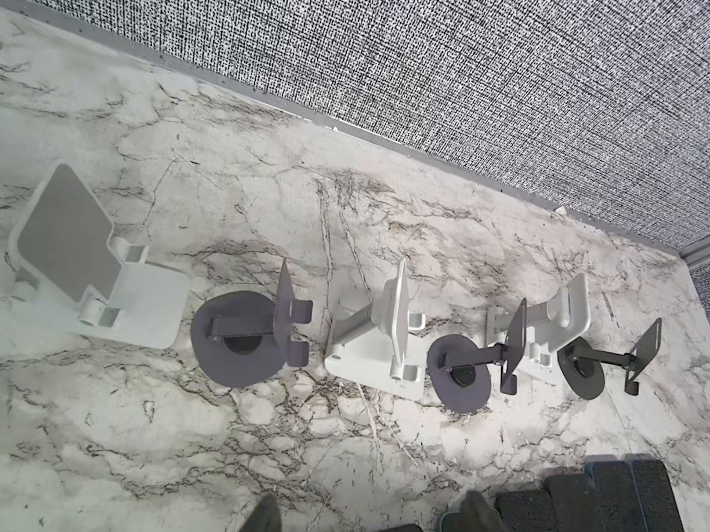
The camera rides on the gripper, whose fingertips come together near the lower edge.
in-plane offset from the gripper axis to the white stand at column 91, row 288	left 186 mm and down 28 mm
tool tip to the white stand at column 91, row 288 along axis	180 mm
